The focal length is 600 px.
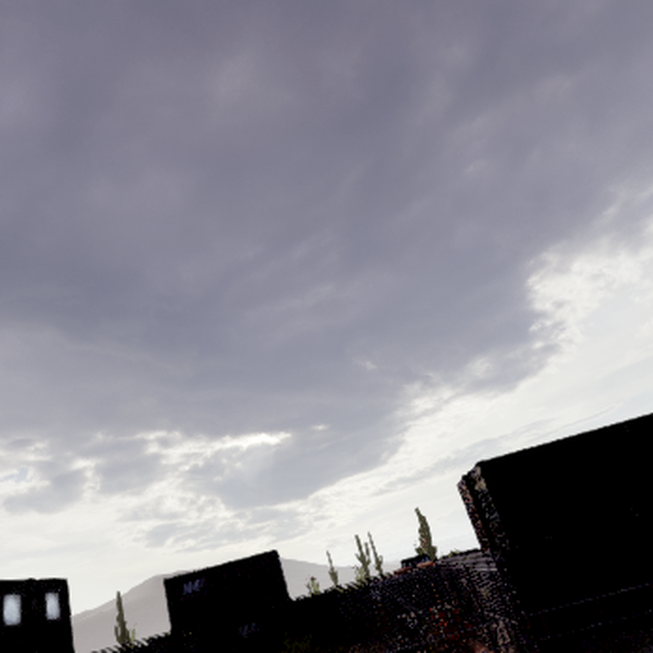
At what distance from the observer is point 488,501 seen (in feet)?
68.4

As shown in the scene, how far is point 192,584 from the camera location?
31.2m

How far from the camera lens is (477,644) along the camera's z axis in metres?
18.1

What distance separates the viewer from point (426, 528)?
82402mm

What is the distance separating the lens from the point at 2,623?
1587 cm

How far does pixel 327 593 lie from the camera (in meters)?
31.0

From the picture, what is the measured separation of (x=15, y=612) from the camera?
16629 millimetres
